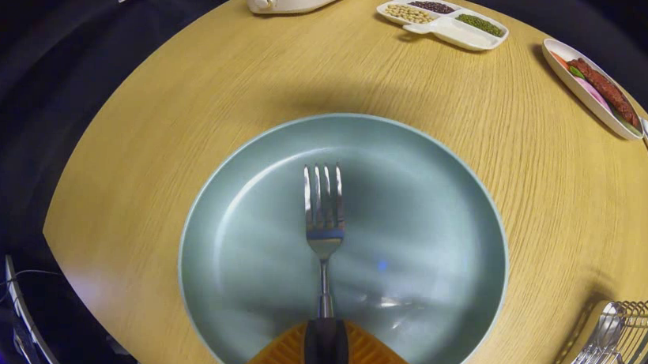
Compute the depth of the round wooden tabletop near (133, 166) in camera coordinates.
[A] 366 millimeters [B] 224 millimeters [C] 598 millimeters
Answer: [B]
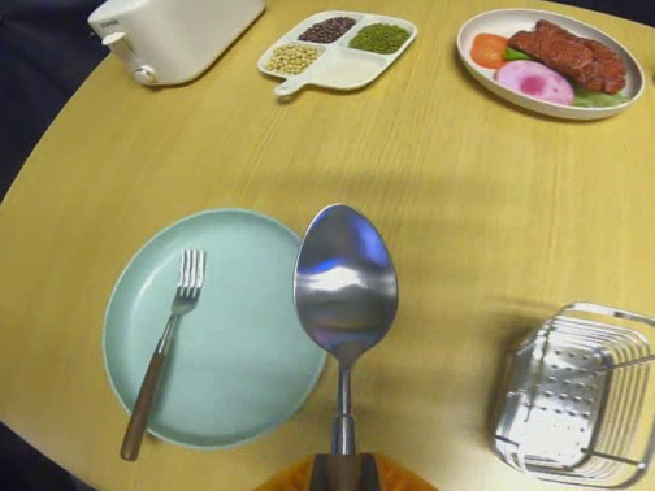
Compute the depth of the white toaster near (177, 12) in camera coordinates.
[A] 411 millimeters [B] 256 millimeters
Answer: [A]
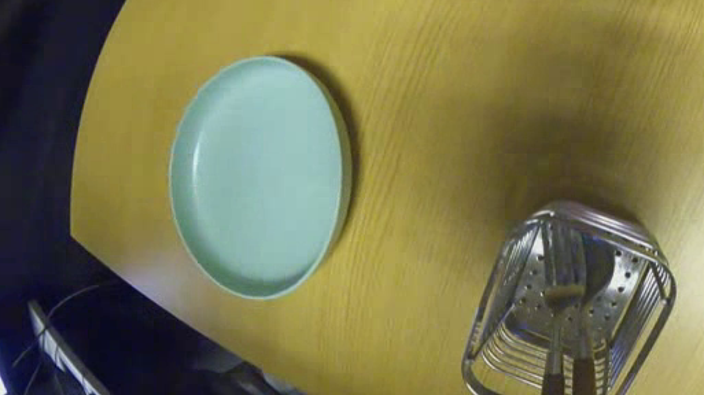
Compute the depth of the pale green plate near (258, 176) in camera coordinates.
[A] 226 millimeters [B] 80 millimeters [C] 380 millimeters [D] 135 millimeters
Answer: [C]
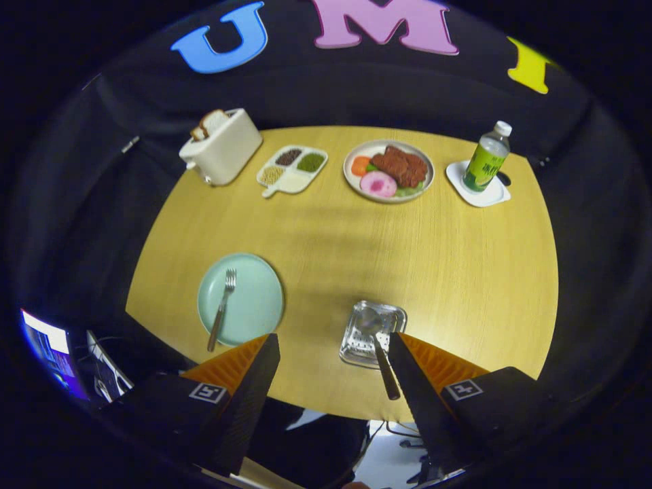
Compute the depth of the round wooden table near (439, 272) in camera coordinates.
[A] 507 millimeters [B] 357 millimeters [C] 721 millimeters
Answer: [B]
